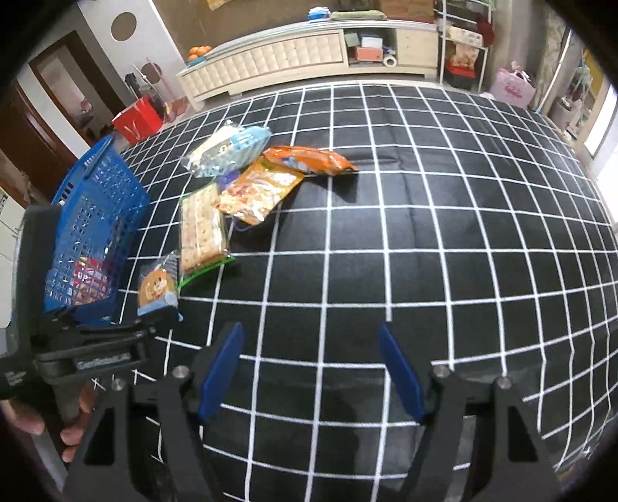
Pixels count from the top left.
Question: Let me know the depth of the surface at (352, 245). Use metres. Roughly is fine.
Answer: Approx. 0.20 m

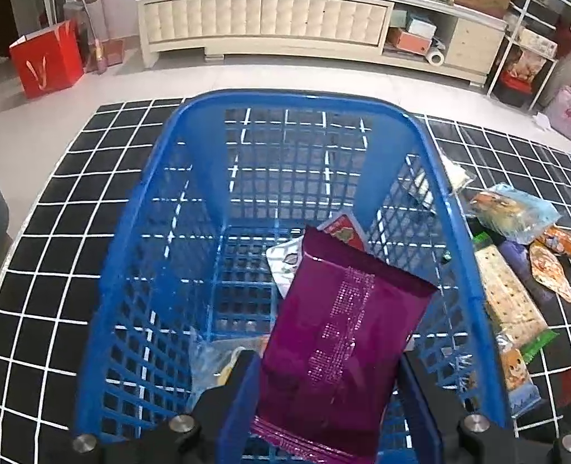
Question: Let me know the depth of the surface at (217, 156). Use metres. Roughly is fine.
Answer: Approx. 0.26 m

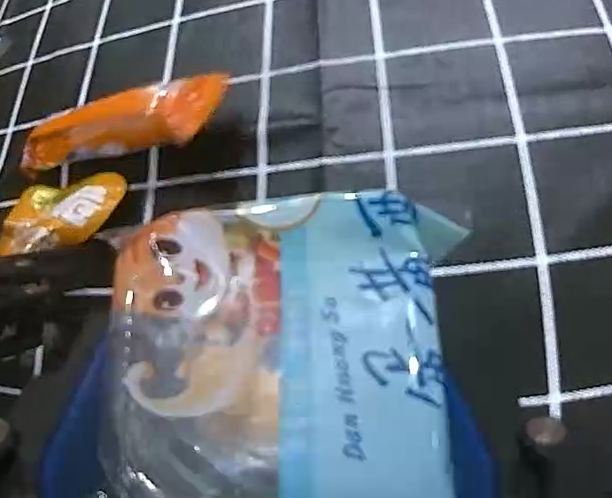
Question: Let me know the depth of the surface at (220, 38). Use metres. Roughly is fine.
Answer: Approx. 0.25 m

